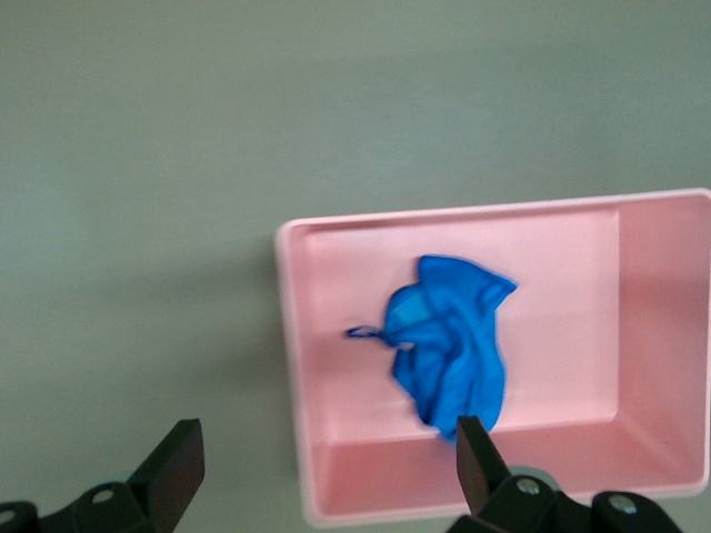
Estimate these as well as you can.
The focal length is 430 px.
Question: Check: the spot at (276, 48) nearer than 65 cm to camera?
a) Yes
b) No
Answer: a) Yes

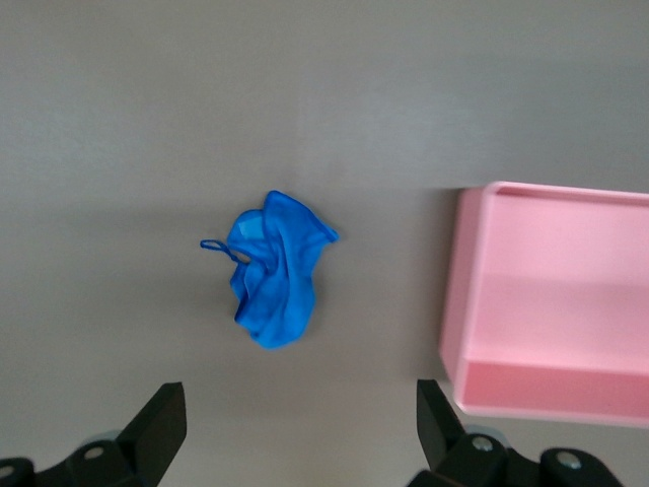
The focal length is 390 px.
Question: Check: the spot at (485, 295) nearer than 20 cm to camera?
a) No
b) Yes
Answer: a) No

